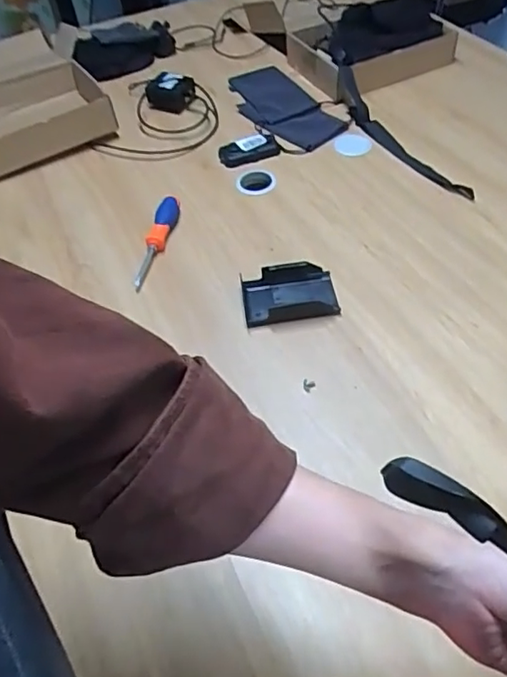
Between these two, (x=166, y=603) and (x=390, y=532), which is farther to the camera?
(x=166, y=603)

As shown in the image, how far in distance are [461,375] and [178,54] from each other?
1.048m

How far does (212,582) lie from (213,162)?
72.2 centimetres

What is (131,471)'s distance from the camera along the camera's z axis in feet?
1.095

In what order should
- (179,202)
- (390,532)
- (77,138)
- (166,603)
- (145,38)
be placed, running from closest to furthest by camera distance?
1. (390,532)
2. (166,603)
3. (179,202)
4. (77,138)
5. (145,38)

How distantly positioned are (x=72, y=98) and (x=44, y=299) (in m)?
1.005

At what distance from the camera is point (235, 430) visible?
1.165 feet

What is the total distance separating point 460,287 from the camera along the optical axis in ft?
2.555

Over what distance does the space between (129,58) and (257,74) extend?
35.4 centimetres

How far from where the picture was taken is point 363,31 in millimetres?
1194

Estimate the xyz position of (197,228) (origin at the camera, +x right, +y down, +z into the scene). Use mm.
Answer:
(-91, -181, 917)

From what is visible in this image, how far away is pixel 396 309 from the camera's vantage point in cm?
77.0

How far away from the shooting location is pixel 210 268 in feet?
2.791

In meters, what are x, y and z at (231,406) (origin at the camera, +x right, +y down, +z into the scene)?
(-0.013, 0.043, 0.368)

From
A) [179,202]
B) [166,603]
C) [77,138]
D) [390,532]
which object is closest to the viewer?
[390,532]

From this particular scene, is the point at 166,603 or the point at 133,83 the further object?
the point at 133,83

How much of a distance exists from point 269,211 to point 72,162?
402 millimetres

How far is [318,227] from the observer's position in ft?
2.946

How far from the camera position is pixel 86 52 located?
140.1 centimetres

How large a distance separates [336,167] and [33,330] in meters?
0.771

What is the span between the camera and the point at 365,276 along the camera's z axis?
2.699ft

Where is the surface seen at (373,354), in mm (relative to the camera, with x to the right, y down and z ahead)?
(155, 21, 722)

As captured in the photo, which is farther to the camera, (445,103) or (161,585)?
(445,103)
